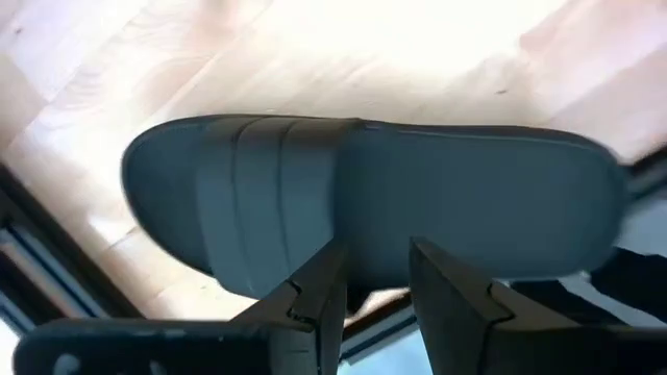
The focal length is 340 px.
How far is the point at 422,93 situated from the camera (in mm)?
196

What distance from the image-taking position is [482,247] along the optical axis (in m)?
0.183

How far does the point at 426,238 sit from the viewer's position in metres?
0.183

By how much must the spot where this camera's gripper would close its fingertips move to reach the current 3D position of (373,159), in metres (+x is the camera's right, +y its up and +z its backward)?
(0.009, 0.035, -0.063)

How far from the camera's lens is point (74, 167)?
0.710 feet

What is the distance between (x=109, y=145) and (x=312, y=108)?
0.131 meters

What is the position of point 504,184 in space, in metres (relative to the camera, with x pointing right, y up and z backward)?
(0.087, 0.003, -0.174)

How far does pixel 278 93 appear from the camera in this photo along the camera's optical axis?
0.199m

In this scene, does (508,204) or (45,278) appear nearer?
(508,204)

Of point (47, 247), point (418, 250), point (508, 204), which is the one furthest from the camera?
point (47, 247)

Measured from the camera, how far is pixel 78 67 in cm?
20.0

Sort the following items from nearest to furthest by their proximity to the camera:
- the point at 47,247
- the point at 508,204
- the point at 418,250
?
the point at 418,250 → the point at 508,204 → the point at 47,247

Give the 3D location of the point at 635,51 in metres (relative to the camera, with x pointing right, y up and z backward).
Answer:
(0.165, 0.077, -0.184)

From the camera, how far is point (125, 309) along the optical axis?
23.7cm

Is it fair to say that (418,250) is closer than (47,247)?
Yes

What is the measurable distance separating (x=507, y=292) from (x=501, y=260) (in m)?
0.131

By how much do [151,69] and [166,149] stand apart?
5.1 centimetres

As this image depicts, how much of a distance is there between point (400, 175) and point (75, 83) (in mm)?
202

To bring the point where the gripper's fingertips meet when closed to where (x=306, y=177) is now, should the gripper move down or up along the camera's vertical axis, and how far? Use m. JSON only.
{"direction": "up", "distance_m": 0.025}

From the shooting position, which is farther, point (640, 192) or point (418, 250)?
point (640, 192)

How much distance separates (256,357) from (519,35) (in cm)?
21.2

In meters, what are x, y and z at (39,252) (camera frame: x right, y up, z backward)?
(-0.192, -0.040, -0.216)

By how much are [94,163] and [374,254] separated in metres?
0.187

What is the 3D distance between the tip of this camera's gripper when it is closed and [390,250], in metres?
0.076

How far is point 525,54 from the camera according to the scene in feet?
0.614

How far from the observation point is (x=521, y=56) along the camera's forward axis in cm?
18.8

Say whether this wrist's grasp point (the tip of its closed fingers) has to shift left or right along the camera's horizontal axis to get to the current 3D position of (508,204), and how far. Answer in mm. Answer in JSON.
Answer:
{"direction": "right", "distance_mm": 80}
